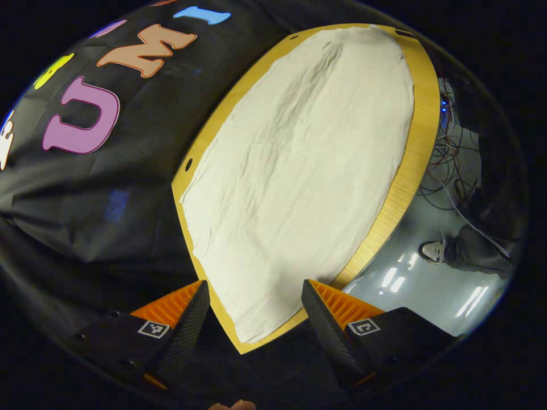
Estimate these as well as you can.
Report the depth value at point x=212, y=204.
12.8 inches or so.

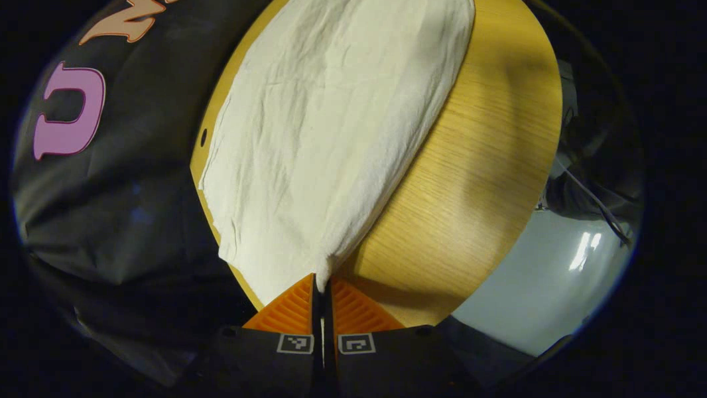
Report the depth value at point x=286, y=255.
6.6 inches or so.

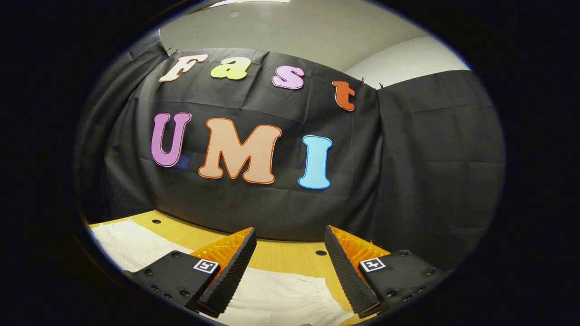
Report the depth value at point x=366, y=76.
45.3 inches or so.

